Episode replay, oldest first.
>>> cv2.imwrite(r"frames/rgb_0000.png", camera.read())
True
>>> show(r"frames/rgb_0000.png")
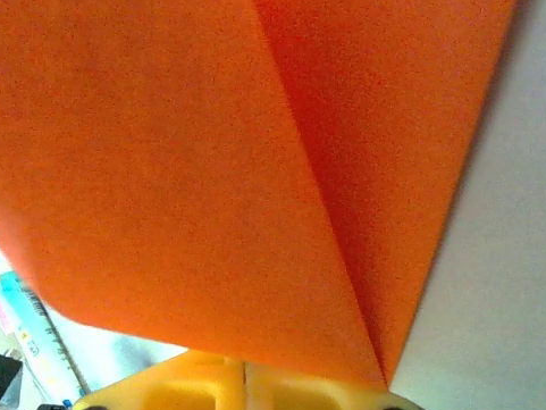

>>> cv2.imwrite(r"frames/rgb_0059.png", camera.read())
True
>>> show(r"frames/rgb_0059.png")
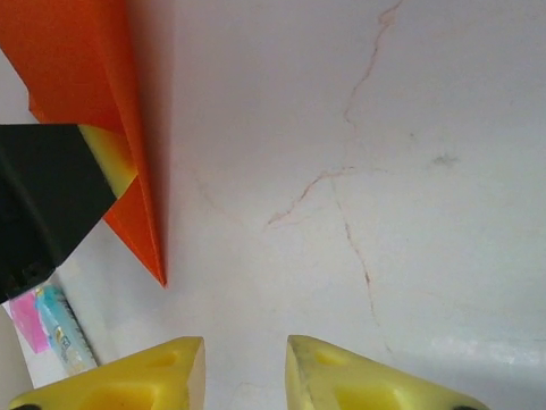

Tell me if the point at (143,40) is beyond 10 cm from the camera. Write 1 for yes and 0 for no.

1

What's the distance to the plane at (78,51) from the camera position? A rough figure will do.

21 cm

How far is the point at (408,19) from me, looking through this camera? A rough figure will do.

11 cm

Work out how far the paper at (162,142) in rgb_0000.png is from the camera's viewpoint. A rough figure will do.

6 cm

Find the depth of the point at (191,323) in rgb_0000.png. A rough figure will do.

7 cm

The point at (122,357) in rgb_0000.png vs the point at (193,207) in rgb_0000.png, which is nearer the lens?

the point at (193,207) in rgb_0000.png

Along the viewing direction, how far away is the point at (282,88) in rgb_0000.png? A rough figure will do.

6 cm

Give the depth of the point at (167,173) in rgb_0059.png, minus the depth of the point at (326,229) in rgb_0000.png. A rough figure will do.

15 cm

